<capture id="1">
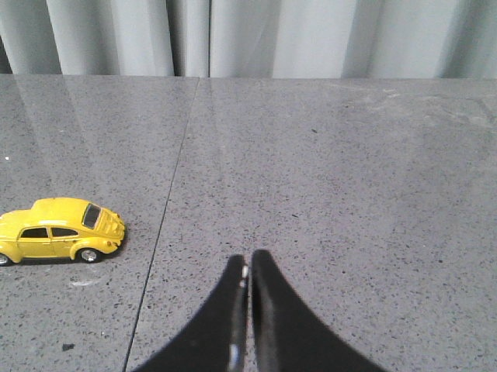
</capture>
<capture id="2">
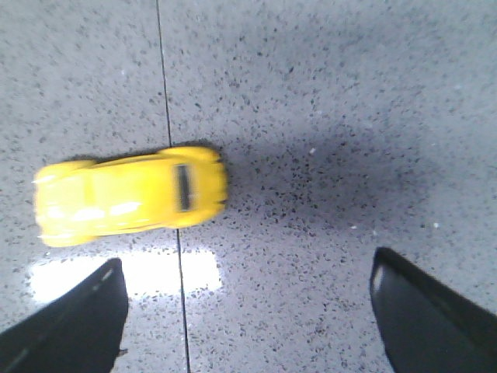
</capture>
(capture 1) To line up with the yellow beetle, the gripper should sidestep left.
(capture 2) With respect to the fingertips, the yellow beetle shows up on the left side of the frame.
